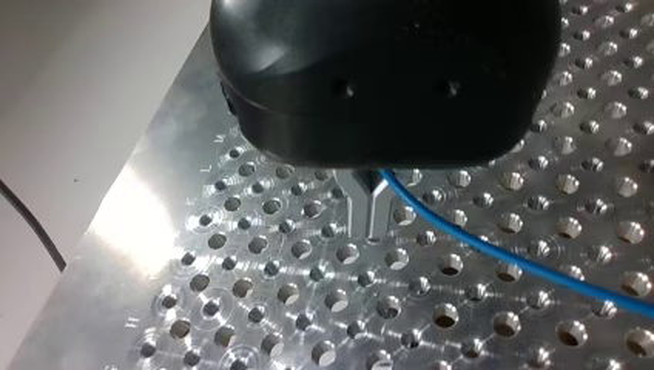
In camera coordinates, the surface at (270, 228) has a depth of 204 millimetres.
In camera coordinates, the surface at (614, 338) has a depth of 148 millimetres.
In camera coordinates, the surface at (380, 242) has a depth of 188 millimetres.
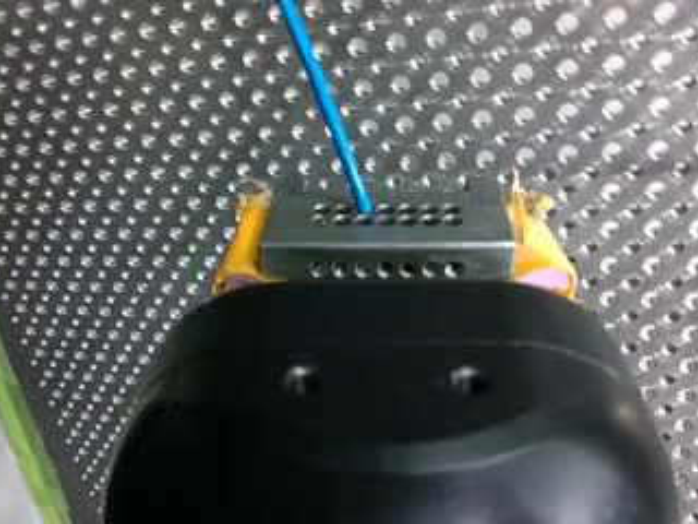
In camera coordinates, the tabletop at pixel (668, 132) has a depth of 299 millimetres.
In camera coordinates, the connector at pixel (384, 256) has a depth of 118 millimetres.
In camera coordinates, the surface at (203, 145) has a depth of 387 millimetres.
